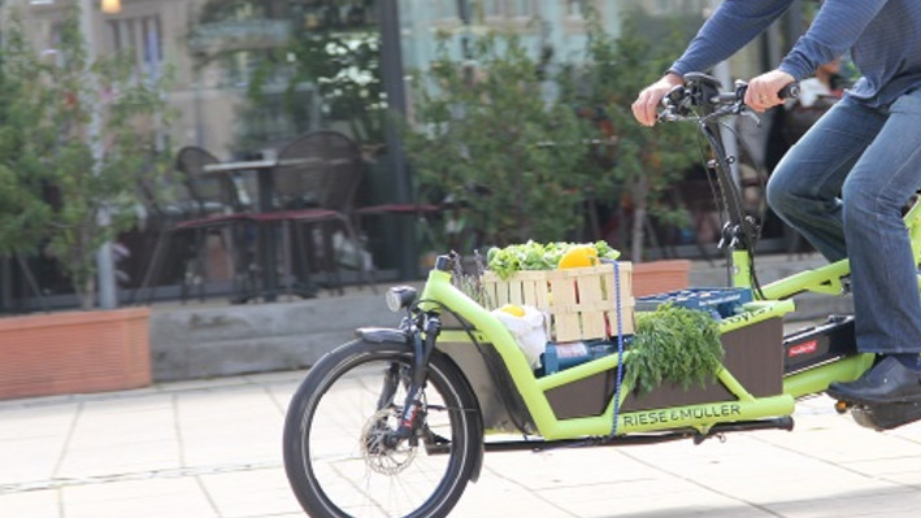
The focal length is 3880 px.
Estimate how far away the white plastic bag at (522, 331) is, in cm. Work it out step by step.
Endpoints: (497, 308), (540, 367)
Actual span: about 17.9 cm
Apparent span = sqrt((540 - 497)^2 + (367 - 308)^2) = 73 px
Distance from the camera = focal length * actual span / apparent span = 3880 * 17.9 / 73 = 951.4 cm
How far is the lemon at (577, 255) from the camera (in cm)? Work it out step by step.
Endpoints: (558, 262), (598, 258)
Actual span: about 10.1 cm
Apparent span = sqrt((598 - 558)^2 + (262 - 258)^2) = 40 px
Distance from the camera = focal length * actual span / apparent span = 3880 * 10.1 / 40 = 979.7 cm
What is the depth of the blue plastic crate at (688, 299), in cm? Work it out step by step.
Endpoints: (635, 301), (752, 301)
Actual span: about 30.6 cm
Apparent span = 752 - 635 = 117 px
Distance from the camera = focal length * actual span / apparent span = 3880 * 30.6 / 117 = 1014.8 cm
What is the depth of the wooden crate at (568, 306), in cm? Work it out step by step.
Endpoints: (488, 306), (634, 297)
Actual span: about 36.4 cm
Apparent span = sqrt((634 - 488)^2 + (306 - 297)^2) = 146 px
Distance from the camera = focal length * actual span / apparent span = 3880 * 36.4 / 146 = 967.3 cm
